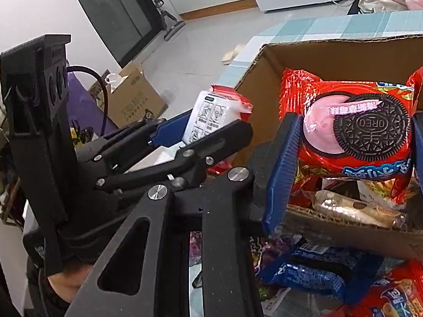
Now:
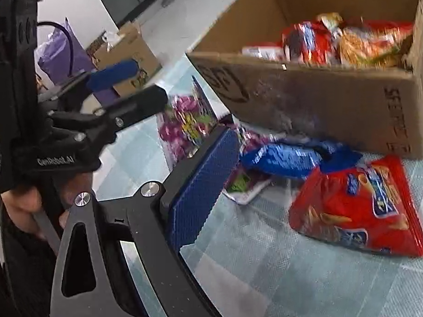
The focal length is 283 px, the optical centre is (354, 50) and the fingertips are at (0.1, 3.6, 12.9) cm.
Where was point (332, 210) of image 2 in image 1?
out of view
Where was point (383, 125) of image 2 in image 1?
[404, 249]
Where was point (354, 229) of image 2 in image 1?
out of view
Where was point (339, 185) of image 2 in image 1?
out of view
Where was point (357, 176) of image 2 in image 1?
[382, 308]
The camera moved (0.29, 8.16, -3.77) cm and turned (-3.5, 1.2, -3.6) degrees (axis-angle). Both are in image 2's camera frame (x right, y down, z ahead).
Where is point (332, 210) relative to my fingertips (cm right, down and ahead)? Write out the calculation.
In image 1: out of view, so can't triangulate
Depth by eye ≈ 16.7 cm
Right of the camera ≈ -1.4 cm
Down from the camera ≈ 10.7 cm
Offset = (right, down, depth) - fingertips = (-1.4, 10.7, 16.7) - (0.1, 3.6, 12.9) = (-1.5, 7.1, 3.8) cm
Between the fingers? no
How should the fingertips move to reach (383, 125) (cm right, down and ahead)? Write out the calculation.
In image 1: (404, 249)
Lens distortion: too large to triangulate
Depth by eye ≈ 21.5 cm
Right of the camera = (x - centre x) * depth / focal length = (383 - 354) * 21.5 / 283 = 2.2 cm
Down from the camera = (y - centre y) * depth / focal length = (125 - 50) * 21.5 / 283 = 5.7 cm
Offset = (right, down, depth) - fingertips = (2.2, 5.7, 21.5) - (0.1, 3.6, 12.9) = (2.1, 2.1, 8.6) cm
Between the fingers? no
